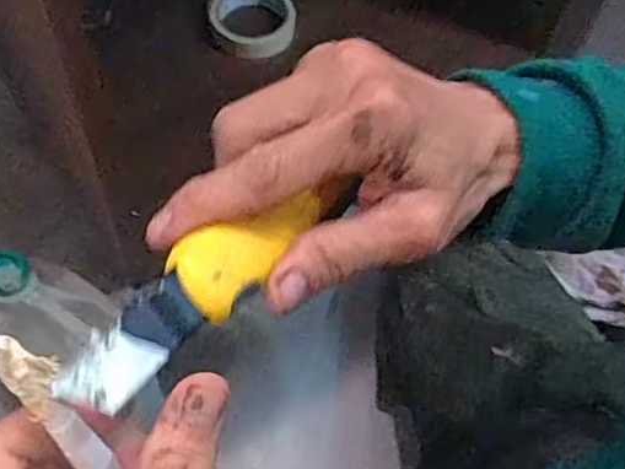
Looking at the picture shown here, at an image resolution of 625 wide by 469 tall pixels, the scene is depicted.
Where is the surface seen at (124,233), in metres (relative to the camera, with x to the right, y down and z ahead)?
(-0.277, -0.001, 1.061)

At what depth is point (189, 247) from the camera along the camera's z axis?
0.24m

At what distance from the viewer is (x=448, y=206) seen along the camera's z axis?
0.27 m

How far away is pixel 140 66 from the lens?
3.054ft

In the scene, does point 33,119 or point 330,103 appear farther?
point 33,119

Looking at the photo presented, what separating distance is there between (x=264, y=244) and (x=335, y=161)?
39 millimetres

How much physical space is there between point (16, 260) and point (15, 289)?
1.07 inches

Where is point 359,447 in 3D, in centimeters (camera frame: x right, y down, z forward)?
(5.6, 25.9, 89.4)

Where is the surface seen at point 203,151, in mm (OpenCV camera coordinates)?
(-152, -116, 1006)

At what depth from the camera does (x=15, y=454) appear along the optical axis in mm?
219

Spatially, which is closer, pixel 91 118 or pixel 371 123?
pixel 371 123

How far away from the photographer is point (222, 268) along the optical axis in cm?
24.4

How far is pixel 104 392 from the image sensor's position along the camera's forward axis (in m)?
0.21

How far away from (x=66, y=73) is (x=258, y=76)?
9.72 inches

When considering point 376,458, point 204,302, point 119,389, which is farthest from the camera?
point 376,458

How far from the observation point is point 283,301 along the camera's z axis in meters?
0.25

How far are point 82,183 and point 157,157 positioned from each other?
112mm

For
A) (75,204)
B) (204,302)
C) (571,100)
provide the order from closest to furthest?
(204,302) → (571,100) → (75,204)

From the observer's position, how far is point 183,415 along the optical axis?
21.5cm

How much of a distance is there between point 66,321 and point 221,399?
485mm

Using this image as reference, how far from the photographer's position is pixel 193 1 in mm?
875

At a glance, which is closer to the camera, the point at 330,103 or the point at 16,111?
the point at 330,103

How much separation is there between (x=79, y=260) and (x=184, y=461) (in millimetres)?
888
